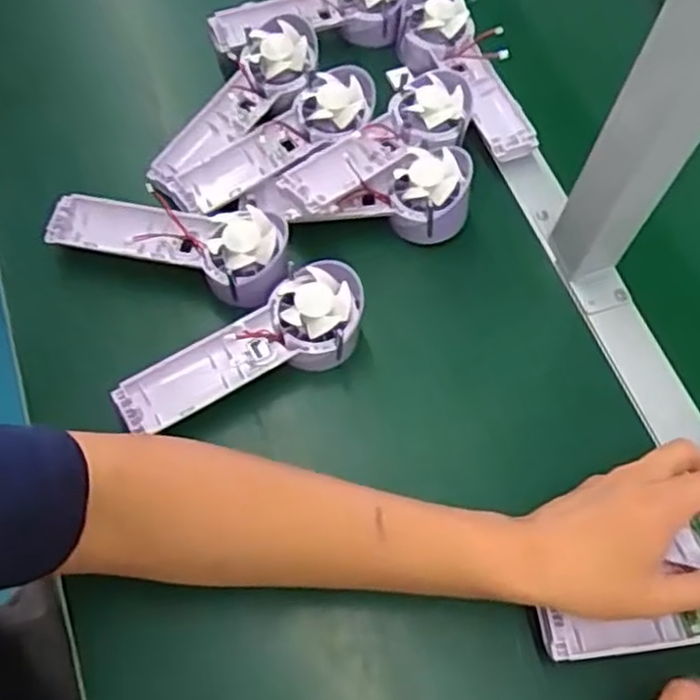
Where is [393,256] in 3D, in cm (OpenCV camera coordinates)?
(3.3, -7.2, 56.9)

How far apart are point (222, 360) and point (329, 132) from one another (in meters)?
0.196

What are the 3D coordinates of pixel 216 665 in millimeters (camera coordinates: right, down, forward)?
(-79, 187, 441)

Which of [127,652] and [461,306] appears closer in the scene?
[127,652]

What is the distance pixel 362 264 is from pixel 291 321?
0.093 meters

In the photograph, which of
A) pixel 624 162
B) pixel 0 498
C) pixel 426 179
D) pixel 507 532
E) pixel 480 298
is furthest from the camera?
pixel 480 298

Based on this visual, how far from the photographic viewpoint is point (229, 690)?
43.7cm

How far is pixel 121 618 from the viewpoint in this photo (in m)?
0.444

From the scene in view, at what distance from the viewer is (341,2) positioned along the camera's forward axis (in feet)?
2.095

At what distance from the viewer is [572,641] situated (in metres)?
0.423

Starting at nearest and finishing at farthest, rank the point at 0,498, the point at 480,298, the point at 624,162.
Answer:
the point at 0,498, the point at 624,162, the point at 480,298

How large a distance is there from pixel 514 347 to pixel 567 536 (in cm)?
21.6

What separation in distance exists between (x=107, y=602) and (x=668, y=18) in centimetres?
44.9

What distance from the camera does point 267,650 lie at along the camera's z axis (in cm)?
44.6

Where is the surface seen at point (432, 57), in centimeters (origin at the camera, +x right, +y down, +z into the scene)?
(6.9, -24.5, 62.4)

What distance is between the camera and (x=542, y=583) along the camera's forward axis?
398 mm

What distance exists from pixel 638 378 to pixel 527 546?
0.206 metres

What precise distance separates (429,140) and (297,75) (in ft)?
0.388

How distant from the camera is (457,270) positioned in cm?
59.0

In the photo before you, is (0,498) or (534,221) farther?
(534,221)

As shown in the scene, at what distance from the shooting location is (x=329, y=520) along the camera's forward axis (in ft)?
1.277

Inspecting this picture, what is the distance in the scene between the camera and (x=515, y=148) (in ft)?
1.917

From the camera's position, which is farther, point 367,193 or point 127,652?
point 367,193
